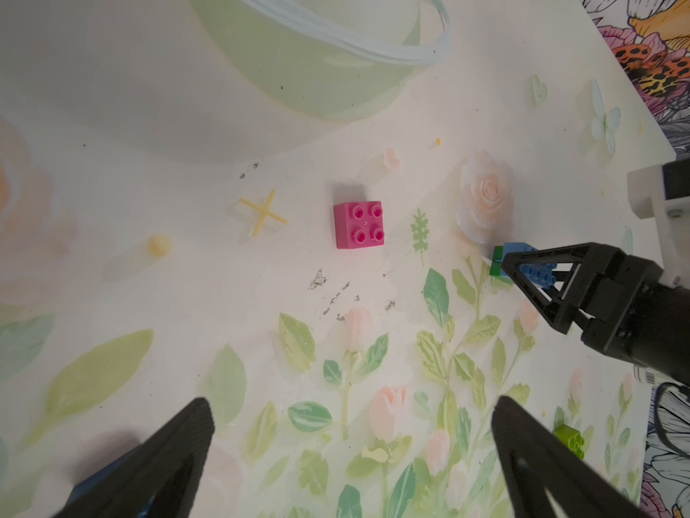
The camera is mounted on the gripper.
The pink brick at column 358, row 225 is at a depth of 20.9 centimeters.
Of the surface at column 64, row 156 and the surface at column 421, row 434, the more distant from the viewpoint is the surface at column 421, row 434.
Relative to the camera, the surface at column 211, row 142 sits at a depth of 18.1 centimeters.
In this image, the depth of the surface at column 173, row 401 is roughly 17.6 centimeters.
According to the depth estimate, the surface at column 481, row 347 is 30.5 centimeters from the camera.
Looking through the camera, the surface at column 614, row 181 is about 46.2 centimeters away.
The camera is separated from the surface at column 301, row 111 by 20.6 centimeters.
